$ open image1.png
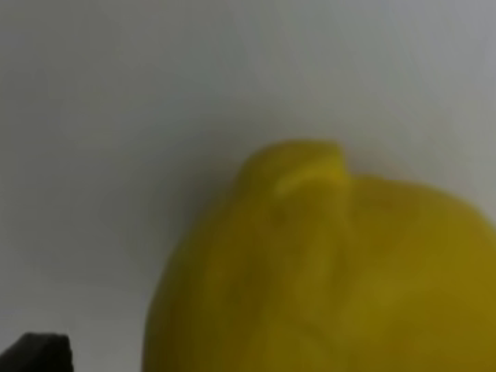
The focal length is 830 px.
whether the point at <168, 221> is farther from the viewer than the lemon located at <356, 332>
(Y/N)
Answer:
Y
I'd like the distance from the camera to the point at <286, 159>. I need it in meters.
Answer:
~0.113 m
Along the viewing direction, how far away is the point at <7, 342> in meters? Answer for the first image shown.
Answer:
~0.149 m
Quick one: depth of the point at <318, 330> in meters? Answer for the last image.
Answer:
~0.094 m
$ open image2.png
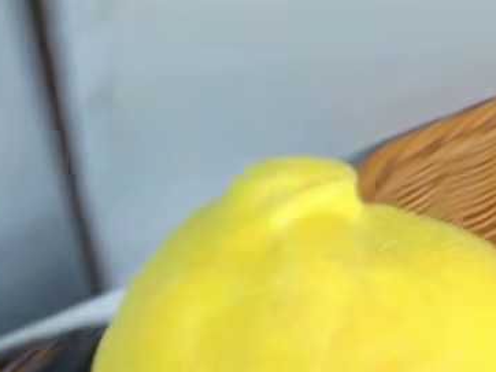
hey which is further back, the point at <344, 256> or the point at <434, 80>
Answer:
The point at <434, 80>
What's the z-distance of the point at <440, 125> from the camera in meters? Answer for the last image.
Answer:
~0.302 m
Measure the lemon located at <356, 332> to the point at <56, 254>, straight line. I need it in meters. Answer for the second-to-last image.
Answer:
~0.070 m
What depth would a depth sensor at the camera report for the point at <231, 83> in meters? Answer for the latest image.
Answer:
~0.265 m
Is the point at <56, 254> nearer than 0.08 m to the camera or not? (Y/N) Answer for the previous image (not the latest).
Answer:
N
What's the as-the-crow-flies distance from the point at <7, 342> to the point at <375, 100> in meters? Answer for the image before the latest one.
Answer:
~0.076 m
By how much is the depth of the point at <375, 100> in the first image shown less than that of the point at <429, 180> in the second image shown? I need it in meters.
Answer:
0.167 m
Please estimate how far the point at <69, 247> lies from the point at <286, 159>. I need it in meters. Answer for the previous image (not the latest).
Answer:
~0.051 m
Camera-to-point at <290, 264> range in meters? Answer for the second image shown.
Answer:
~0.084 m
